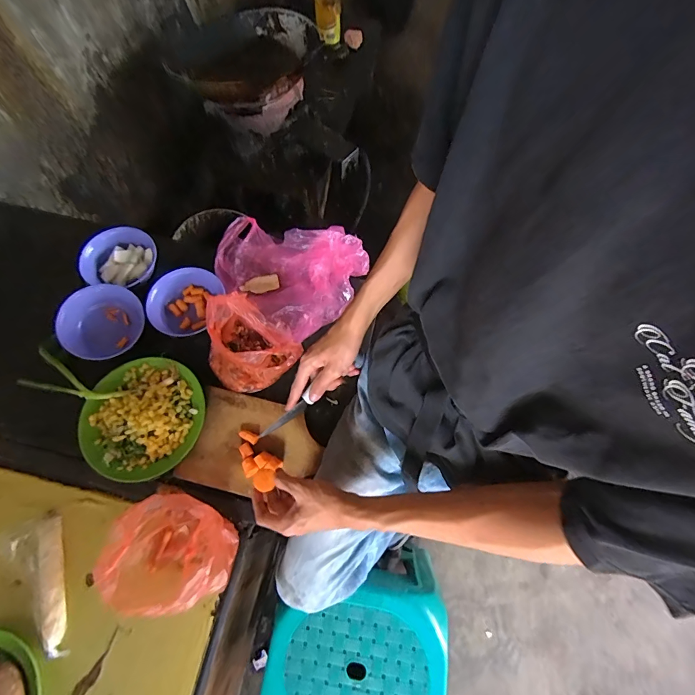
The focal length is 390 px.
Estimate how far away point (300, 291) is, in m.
0.727
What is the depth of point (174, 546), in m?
0.511
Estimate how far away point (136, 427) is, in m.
0.662
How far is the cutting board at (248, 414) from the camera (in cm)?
68.4
